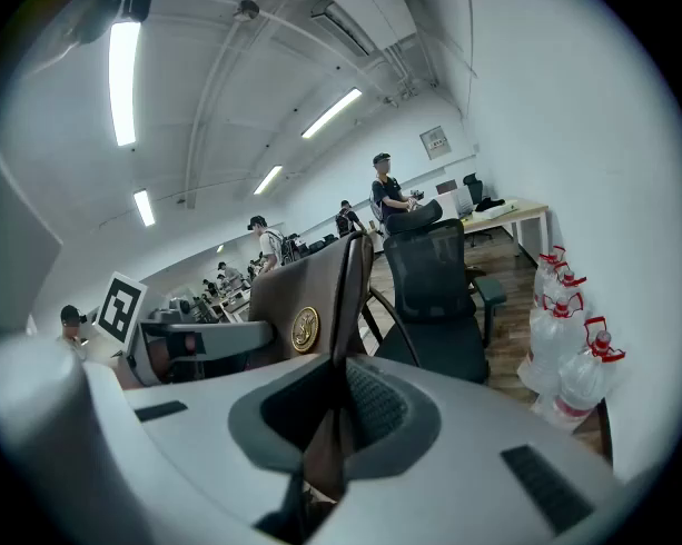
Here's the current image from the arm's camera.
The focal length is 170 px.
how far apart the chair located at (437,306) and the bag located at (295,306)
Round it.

Best guess: 3 ft.

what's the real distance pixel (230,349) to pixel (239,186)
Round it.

That's roughly 17 ft.

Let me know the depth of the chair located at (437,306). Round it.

Close to 3 ft.

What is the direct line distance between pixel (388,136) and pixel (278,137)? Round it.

Around 7 ft.

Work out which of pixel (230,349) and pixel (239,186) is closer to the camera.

Pixel (230,349) sits closer.

